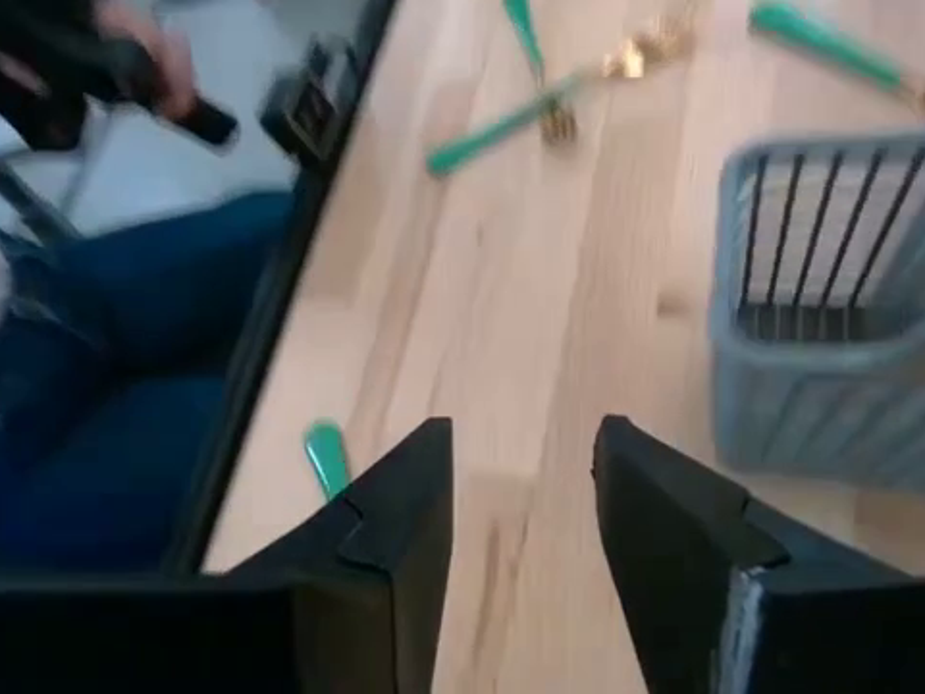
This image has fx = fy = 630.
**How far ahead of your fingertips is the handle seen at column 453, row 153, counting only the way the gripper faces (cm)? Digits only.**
34.1

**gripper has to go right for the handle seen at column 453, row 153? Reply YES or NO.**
NO.

